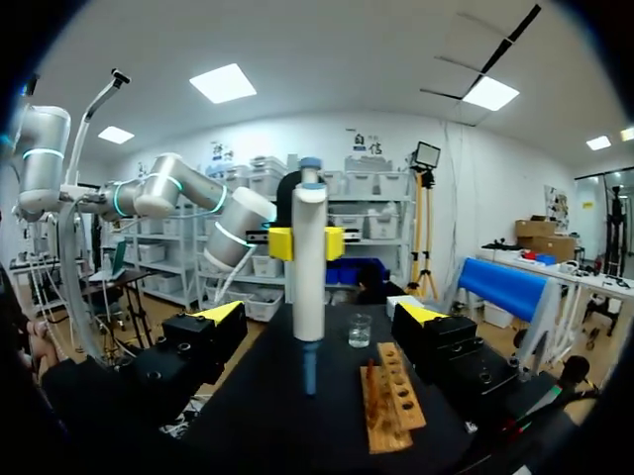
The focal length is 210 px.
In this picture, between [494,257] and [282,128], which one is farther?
[282,128]

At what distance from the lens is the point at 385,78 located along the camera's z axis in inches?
66.78

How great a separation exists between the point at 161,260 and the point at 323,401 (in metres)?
3.30

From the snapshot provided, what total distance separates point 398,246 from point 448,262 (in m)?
0.78

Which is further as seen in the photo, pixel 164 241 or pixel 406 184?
pixel 164 241

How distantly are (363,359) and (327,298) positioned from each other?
69.30 inches

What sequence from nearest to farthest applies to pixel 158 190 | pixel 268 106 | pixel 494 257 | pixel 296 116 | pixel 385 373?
1. pixel 385 373
2. pixel 158 190
3. pixel 494 257
4. pixel 268 106
5. pixel 296 116

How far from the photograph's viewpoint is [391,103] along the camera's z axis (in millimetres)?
2183

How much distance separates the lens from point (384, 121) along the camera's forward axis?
240.8 cm

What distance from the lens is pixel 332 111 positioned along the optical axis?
2.47m

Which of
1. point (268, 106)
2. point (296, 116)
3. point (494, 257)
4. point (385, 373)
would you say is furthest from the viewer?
point (296, 116)

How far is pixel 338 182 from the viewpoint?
1.95 m

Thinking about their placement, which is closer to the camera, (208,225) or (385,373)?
(385,373)

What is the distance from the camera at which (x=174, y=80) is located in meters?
1.37

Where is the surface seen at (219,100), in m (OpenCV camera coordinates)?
(-1.243, -1.599, 1.959)

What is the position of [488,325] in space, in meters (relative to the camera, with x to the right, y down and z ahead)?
(1.877, 1.051, 1.598)

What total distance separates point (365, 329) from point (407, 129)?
268.4cm

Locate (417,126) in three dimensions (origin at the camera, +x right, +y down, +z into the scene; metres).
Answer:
(1.304, -1.431, 2.364)

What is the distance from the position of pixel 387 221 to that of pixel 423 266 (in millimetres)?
991

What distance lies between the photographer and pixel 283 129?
2543 mm

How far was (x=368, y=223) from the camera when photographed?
1.94 m

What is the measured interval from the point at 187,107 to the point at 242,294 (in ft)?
8.15

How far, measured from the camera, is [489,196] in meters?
2.28
